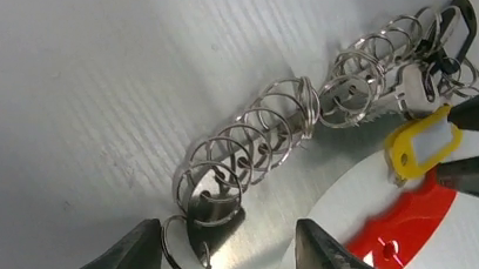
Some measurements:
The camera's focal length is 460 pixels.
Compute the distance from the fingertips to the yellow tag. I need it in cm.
about 10.4 cm

